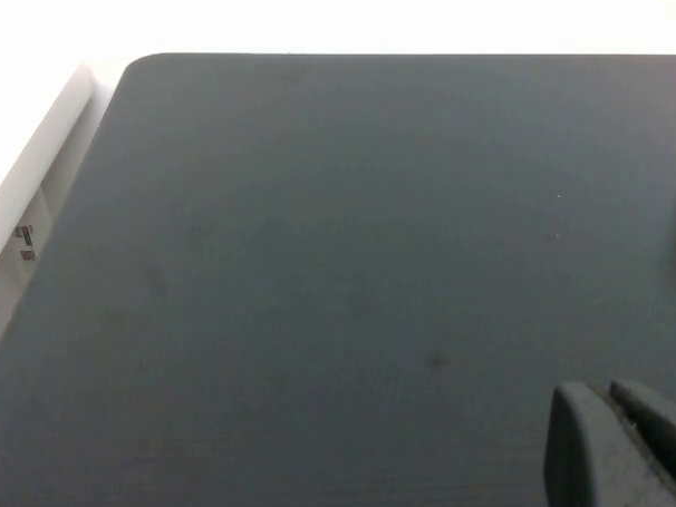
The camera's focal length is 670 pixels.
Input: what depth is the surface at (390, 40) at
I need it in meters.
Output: Approximately 0.599 m.
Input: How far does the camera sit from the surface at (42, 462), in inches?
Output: That's 10.6 in.
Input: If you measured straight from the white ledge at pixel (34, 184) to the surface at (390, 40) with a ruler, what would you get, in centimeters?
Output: Roughly 31.9 cm in a straight line.
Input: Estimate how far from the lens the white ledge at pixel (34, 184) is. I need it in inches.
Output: I'd estimate 19.3 in.
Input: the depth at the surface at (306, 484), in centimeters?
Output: Estimated at 26.4 cm.
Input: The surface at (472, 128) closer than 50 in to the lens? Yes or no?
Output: yes
